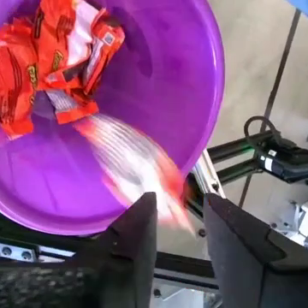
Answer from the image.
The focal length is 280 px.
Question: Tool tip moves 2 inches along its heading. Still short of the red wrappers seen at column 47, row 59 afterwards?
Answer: yep

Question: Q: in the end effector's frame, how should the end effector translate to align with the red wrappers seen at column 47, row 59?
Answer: 3.5 inches to the left, then 2.1 inches up

